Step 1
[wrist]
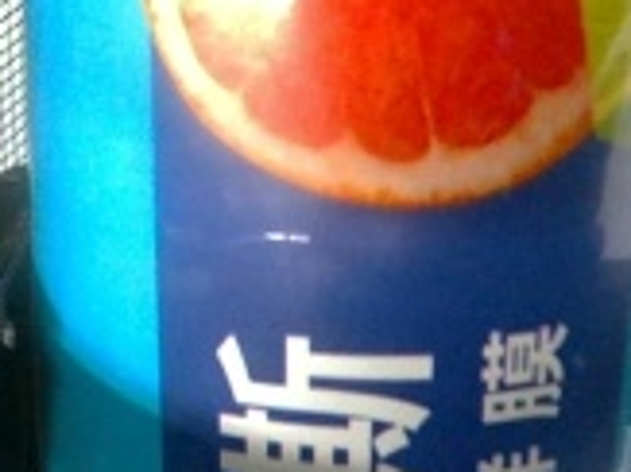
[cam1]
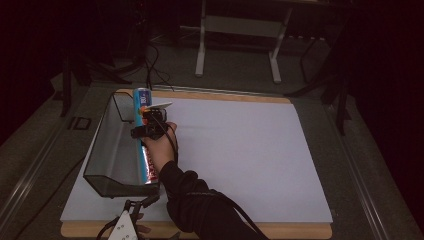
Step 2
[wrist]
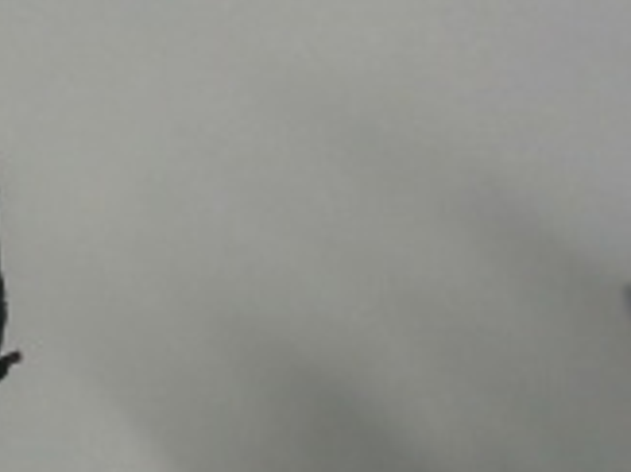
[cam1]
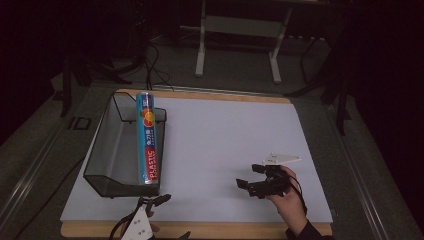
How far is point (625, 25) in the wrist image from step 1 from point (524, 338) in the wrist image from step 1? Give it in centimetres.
2 cm
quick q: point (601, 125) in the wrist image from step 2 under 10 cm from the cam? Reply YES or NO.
NO
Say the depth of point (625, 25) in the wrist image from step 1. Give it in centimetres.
5 cm
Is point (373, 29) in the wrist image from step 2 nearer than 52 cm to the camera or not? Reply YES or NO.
YES
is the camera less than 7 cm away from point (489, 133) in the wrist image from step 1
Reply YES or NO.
YES
